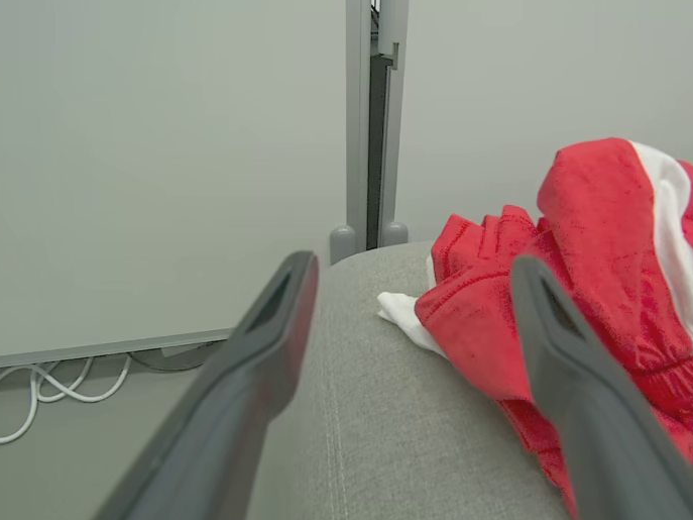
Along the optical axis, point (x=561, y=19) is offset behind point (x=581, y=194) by 41.2 cm.
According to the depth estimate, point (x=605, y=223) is 20.0 cm from the camera.
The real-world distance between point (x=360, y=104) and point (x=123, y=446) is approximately 55.4 cm.
